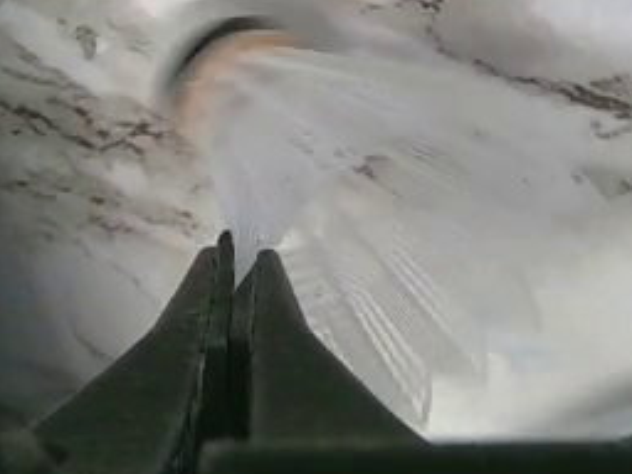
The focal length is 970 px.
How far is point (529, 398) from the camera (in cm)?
20.3
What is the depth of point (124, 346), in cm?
23.6
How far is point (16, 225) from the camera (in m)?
0.23
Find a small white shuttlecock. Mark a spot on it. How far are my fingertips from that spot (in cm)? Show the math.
Where the fingertips would meet: at (240, 269), depth: about 14.9 cm
Small white shuttlecock: at (364, 159), depth: about 19.1 cm
Forward = object depth - fingertip depth = 19.1 - 14.9 = 4.2 cm
Right of the fingertips: about 2.2 cm
Down from the fingertips: about -1.6 cm
Straight-line distance = sqrt(forward^2 + right^2 + down^2) = sqrt(4.2^2 + 2.2^2 + (-1.6)^2) = 5.0 cm
